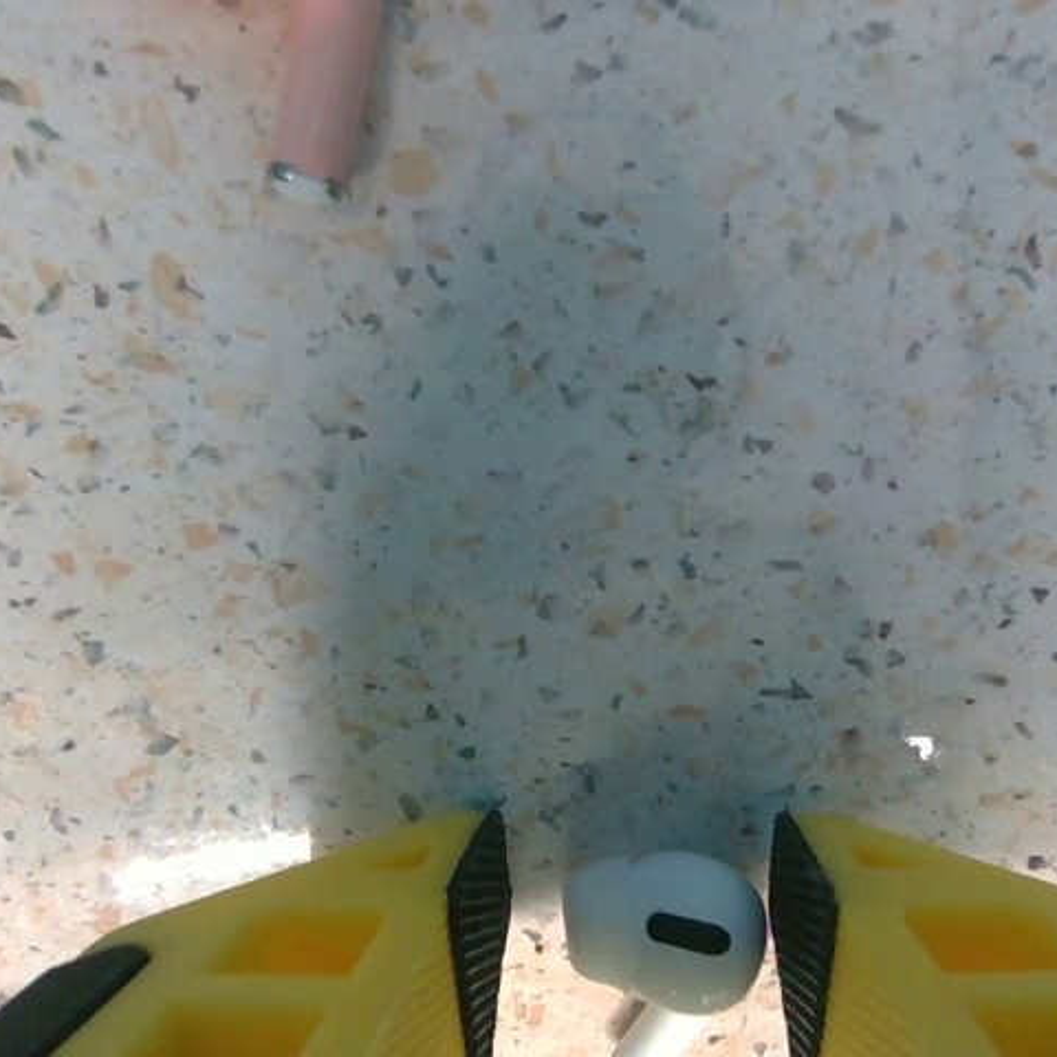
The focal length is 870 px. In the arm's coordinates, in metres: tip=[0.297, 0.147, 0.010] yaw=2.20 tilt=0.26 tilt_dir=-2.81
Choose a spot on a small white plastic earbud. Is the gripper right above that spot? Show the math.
Small white plastic earbud: at (663, 930)
Going straight down, the gripper lands at: (639, 857)
Gap right in the picture ≈ 0.001 m
Gap up in the picture ≈ -0.002 m
Picture right, in the arm's axes = (cos(yaw), sin(yaw)) = (cos(2.20), sin(2.20)) = (-0.589, 0.808)
Picture up, in the arm's axes = (-sin(yaw), cos(yaw)) = (-0.808, -0.589)
Move = gap right * picture right + gap up * picture up = 0.001 * (-0.589, 0.808) + (-0.002) * (-0.808, -0.589) = (0.001, 0.002) m
Target = tip + move = (0.297, 0.147) + (0.001, 0.002) = (0.298, 0.149) m
Distance to move = sqrt(0.001^2 + 0.002^2) = 0.002 m
Lined up (within 0.02 m)? 0.002 < 0.02, so yes
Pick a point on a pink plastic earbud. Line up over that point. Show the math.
Pink plastic earbud: at (327, 89)
Going straight down, the gripper lands at: (639, 857)
Gap right in the picture ≈ -0.025 m
Gap up in the picture ≈ 0.074 m
Picture right, in the arm's axes = (cos(yaw), sin(yaw)) = (cos(2.20), sin(2.20)) = (-0.589, 0.808)
Picture up, in the arm's axes = (-sin(yaw), cos(yaw)) = (-0.808, -0.589)
Move = gap right * picture right + gap up * picture up = -0.025 * (-0.589, 0.808) + 0.074 * (-0.808, -0.589) = (-0.045, -0.064) m
Target = tip + move = (0.297, 0.147) + (-0.045, -0.064) = (0.252, 0.083) m
Distance to move = sqrt((-0.045)^2 + (-0.064)^2) = 0.078 m
Lined up already (within 0.02 m)? 0.078 >= 0.02, so no
